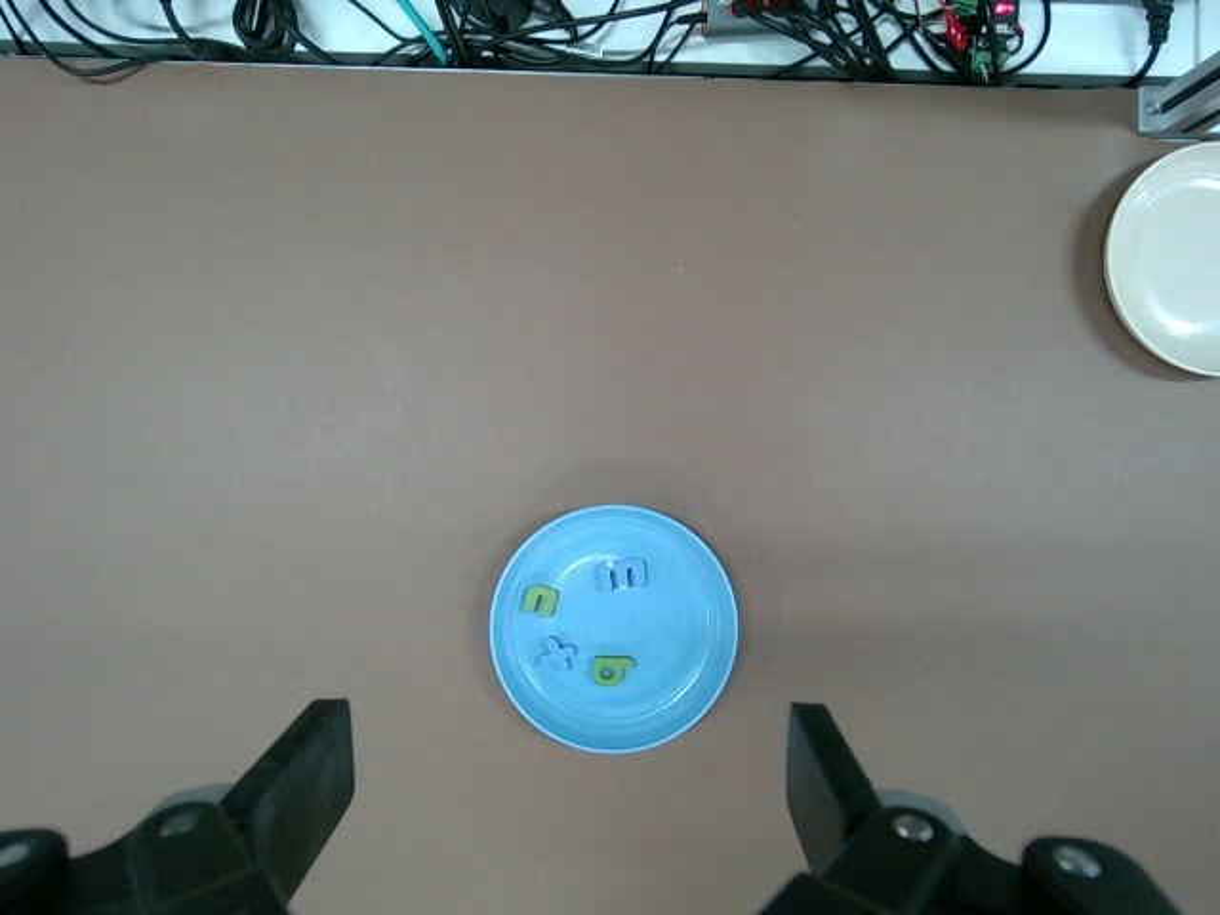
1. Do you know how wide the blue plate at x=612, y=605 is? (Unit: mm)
199 millimetres
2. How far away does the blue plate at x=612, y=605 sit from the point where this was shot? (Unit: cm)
61.4 centimetres
